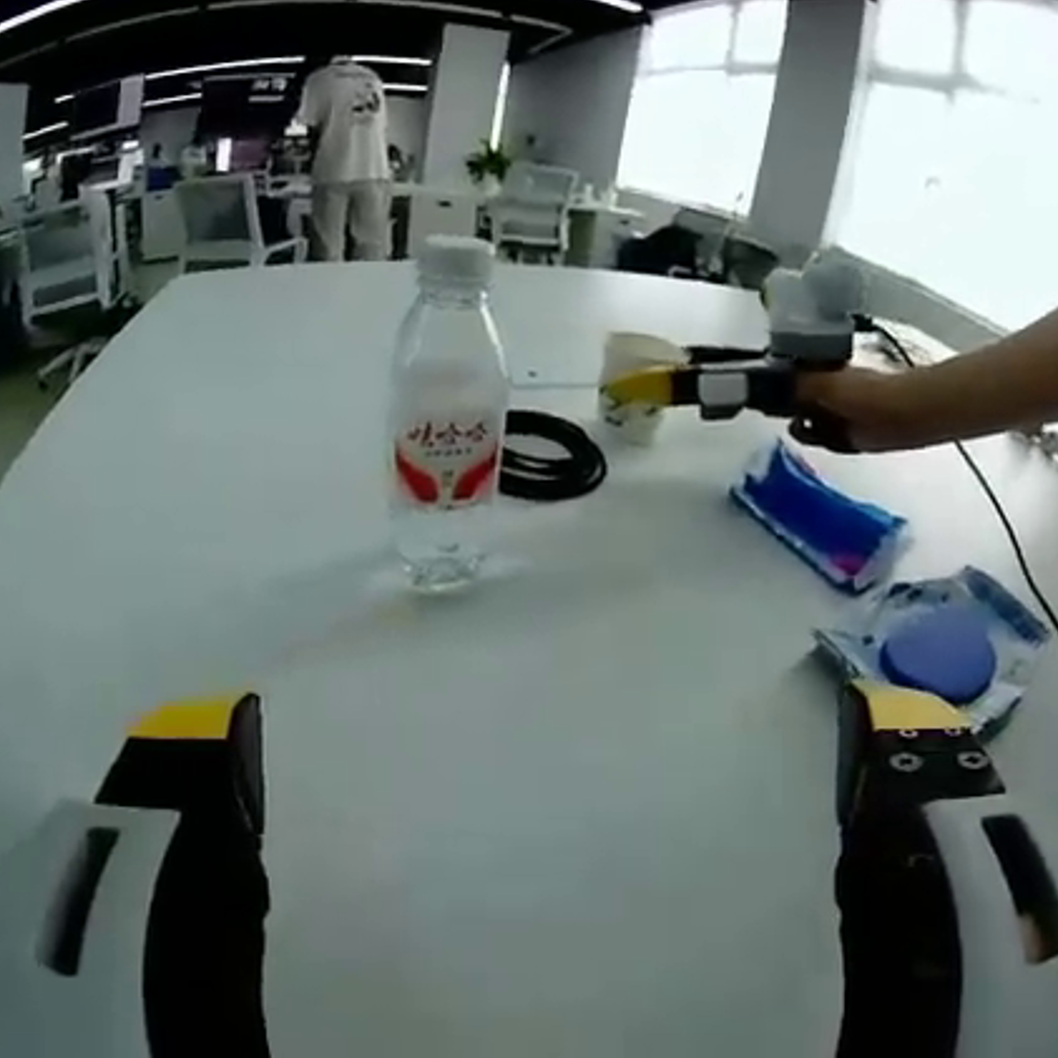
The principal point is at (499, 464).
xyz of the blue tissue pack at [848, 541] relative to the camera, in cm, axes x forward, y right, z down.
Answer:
(33.4, 22.6, 5.1)
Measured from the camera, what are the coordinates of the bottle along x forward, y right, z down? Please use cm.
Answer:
(21.1, -3.4, -3.4)
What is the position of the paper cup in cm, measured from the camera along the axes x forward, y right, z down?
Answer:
(40.4, 7.4, -9.2)
